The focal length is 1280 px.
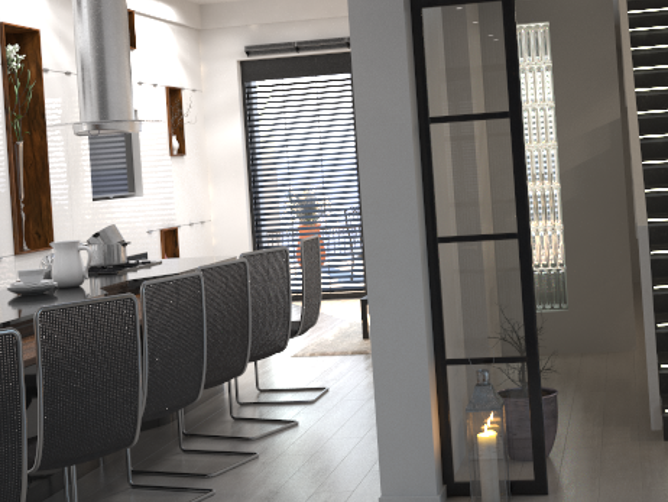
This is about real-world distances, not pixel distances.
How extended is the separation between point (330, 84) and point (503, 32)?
8993 millimetres

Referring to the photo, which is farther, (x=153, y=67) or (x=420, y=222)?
(x=153, y=67)

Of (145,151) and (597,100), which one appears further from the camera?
(145,151)

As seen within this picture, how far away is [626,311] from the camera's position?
9.13 metres

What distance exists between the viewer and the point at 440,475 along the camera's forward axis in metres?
5.52

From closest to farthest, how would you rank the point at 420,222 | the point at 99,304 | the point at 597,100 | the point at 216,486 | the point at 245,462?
the point at 99,304 → the point at 420,222 → the point at 216,486 → the point at 245,462 → the point at 597,100

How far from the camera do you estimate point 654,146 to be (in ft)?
27.8

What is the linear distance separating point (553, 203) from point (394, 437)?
4.23 metres

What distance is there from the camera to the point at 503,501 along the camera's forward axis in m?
5.33

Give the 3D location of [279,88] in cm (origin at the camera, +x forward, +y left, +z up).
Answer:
(1441, 61, 183)

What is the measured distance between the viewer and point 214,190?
14267mm

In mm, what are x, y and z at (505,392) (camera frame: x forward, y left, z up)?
(5501, -731, -602)

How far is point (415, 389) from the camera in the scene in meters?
5.39

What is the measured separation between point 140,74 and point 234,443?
6201 millimetres

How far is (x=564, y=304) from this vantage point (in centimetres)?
932

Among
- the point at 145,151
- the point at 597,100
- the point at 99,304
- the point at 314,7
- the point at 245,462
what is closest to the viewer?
the point at 99,304

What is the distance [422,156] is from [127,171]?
23.3 feet

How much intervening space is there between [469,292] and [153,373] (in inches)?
54.9

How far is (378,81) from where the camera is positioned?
532 cm

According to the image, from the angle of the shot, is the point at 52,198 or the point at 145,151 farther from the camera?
the point at 145,151

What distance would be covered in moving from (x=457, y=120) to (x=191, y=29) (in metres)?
8.94

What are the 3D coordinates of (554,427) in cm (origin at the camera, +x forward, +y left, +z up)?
(610, -104, -83)

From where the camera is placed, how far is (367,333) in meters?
10.6
